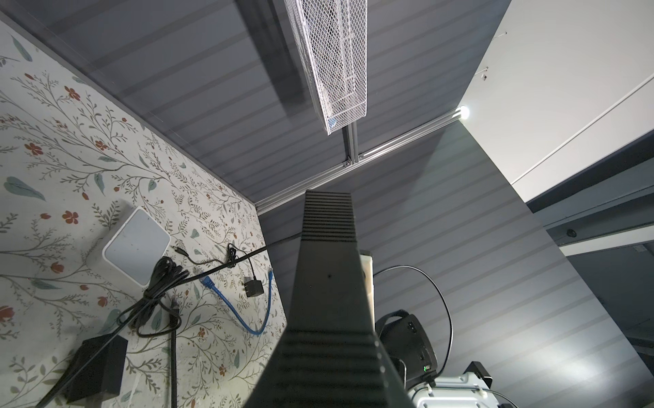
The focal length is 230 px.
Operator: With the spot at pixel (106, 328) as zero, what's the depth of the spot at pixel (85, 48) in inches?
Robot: 4.4
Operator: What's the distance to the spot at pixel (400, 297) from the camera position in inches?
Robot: 31.5
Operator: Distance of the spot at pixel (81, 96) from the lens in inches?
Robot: 13.9
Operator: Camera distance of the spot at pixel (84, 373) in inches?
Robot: 8.4
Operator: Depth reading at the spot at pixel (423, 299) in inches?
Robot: 31.1
